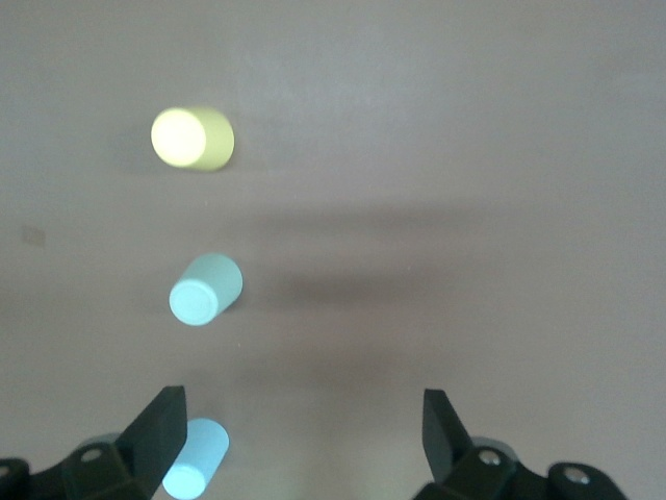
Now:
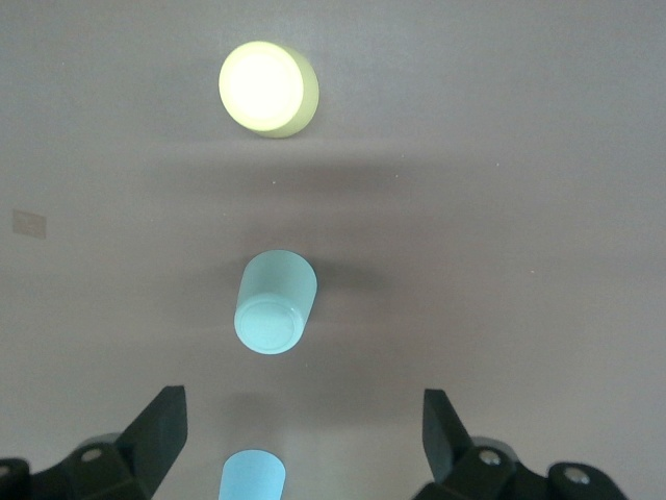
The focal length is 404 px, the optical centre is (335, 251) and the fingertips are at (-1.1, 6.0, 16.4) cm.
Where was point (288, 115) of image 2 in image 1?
[198, 156]
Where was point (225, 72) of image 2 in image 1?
[154, 129]
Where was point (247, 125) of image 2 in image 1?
[172, 164]
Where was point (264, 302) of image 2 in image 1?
[190, 285]
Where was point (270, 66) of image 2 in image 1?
[183, 125]
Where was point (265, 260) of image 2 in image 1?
[200, 259]
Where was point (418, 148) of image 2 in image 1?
[309, 176]
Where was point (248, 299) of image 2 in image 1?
[178, 284]
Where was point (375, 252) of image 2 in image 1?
[284, 253]
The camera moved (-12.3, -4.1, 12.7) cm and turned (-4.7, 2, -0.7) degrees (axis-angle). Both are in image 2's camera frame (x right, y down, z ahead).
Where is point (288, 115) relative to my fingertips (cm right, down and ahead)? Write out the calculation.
In image 1: (198, 156)
Lens distortion: small
With the camera's turn undone = (198, 156) rotated by (4.7, -2, 0.7) degrees = (180, 117)
Parallax in x = 180 − 288 = -108 px
Pixels from centre = 180 − 335 = -155 px
Depth = (focal length × move right − pixels from centre × move ahead) / parallax = (404 × (-12.3) − (-155) × 12.7) / (-108) = (-4969.2 − (-1968.5)) / (-108) = -3000.7 / (-108) = 27.8 cm
Right of the camera = (x − centre x) × depth / focal length = (288 − 335) × 27.8 / 404 = -3.2 cm
Down from the camera = (y − centre y) × depth / focal length = (115 − 251) × 27.8 / 404 = -9.4 cm
Offset = (right, down, depth) − fingertips = (-3.2, -9.4, 27.8) − (-1.1, 6.0, 16.4) = (-2.1, -15.4, 11.4) cm
Would closing now pinch that exact spot? no
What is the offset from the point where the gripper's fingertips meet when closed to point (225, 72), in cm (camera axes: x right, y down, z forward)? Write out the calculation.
In image 1: (154, 129)
Lens distortion: small
With the camera's turn undone = (154, 129) rotated by (4.7, -2, 0.7) degrees = (133, 87)
Parallax in x = 133 − 225 = -92 px
Pixels from centre = 133 − 335 = -202 px
Depth = (focal length × move right − pixels from centre × move ahead) / parallax = (404 × (-12.3) − (-202) × 12.7) / (-92) = (-4969.2 − (-2565.4)) / (-92) = -2403.8 / (-92) = 26.1 cm
Right of the camera ≈ -7.2 cm
Down from the camera ≈ -11.7 cm
Offset = (right, down, depth) − fingertips = (-7.2, -11.7, 26.1) − (-1.1, 6.0, 16.4) = (-6.1, -17.7, 9.7) cm
Would closing now pinch that exact spot? no
